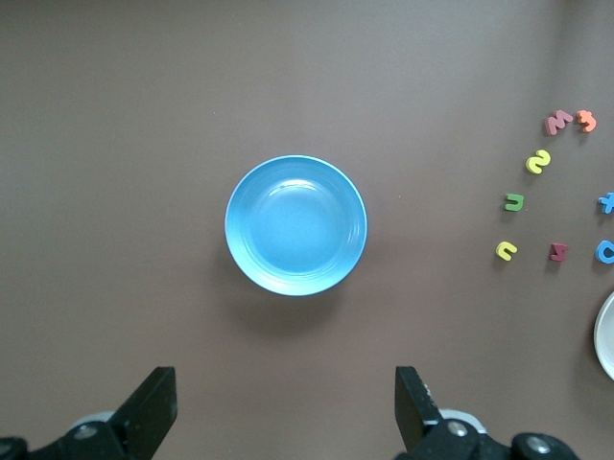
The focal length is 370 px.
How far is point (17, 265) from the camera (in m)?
0.550
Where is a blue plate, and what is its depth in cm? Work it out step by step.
Location: (295, 213)
Edges: (225, 225), (366, 225)
Size in pixels = 366 - 225 = 141 px
Real size ≈ 19.6 cm
Distance from the camera = focal length · real size / size in pixels = 370 · 19.6 / 141 = 51.4 cm
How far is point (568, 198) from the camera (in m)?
0.537
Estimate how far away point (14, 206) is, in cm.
53.7
